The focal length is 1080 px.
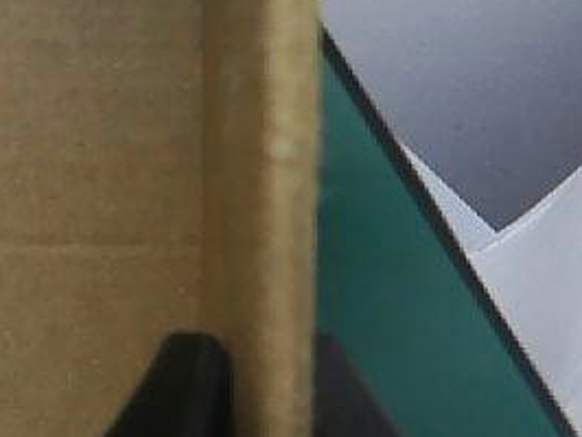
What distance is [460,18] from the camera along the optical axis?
1.873ft

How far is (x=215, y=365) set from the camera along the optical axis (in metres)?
0.11

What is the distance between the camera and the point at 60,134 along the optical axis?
7.28 inches

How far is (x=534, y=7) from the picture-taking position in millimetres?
572

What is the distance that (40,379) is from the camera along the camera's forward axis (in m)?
0.20

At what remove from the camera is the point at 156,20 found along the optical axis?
17.8cm

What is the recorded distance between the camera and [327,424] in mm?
99

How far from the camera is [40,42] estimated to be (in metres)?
0.18

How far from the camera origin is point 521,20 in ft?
1.88
